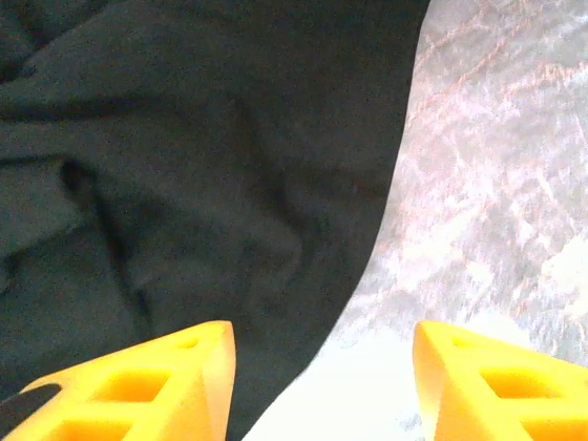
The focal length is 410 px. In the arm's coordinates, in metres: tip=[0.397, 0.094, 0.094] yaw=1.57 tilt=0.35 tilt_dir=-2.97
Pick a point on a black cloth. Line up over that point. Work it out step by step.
Black cloth: at (195, 97)
Spot straight below the gripper: (335, 249)
Gap right in the picture ≈ -0.057 m
Gap up in the picture ≈ 0.063 m
Picture right, in the arm's axes = (cos(yaw), sin(yaw)) = (cos(1.57), sin(1.57)) = (0.001, 1.000)
Picture up, in the arm's axes = (-sin(yaw), cos(yaw)) = (-1.000, 0.001)
Move = gap right · picture right + gap up · picture up = -0.057 · (0.001, 1.000) + 0.063 · (-1.000, 0.001) = (-0.063, -0.057) m
Goal = tip + move = (0.397, 0.094) + (-0.063, -0.057) = (0.334, 0.037) m
Length of the move = √((-0.063)² + (-0.057)²) = 0.085 m
Lined up before moving (within 0.02 m)? 0.085 ≥ 0.02, so no
